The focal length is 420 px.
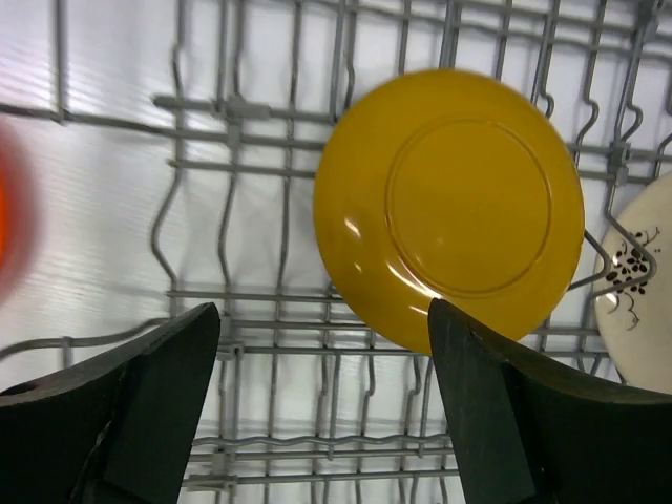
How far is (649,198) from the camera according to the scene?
0.24 meters

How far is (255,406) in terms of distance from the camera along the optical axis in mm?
248

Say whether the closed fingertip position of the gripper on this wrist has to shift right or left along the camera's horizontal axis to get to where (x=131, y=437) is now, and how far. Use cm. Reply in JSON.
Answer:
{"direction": "left", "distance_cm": 3.7}

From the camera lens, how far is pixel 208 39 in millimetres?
211

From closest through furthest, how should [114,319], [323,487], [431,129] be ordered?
[431,129]
[114,319]
[323,487]

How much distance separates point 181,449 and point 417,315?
0.12 metres

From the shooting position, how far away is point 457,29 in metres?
0.23

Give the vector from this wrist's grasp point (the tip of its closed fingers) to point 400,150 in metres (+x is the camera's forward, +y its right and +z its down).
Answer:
(0.046, 0.035, -0.068)

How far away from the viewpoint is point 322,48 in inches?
8.62

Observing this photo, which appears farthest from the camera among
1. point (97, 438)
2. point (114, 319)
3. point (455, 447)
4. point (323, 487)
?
point (323, 487)

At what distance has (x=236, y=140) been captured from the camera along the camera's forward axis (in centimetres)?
22.0

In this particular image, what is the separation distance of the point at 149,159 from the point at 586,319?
28.6 centimetres

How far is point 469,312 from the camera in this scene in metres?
0.20

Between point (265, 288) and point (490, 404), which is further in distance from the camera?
point (265, 288)

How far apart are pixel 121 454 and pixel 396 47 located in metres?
0.22

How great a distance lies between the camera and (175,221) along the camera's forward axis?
22.5cm

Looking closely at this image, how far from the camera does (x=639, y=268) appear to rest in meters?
0.26

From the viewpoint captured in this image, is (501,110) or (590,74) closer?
(501,110)

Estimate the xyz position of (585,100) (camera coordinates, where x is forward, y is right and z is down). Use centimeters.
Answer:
(24.6, 14.8, -9.3)

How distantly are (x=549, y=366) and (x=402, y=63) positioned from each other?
0.19 meters

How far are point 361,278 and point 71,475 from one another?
5.69 inches

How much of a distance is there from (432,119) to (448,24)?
0.225 ft

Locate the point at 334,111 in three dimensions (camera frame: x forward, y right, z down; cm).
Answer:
(22.4, -0.2, -7.7)

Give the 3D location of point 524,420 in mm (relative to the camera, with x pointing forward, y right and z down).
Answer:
(72, 33, 29)

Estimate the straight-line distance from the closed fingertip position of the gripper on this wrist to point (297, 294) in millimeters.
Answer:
94

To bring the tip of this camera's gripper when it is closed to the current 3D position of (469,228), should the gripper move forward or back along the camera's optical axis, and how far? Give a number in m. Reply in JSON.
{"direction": "forward", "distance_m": 0.052}
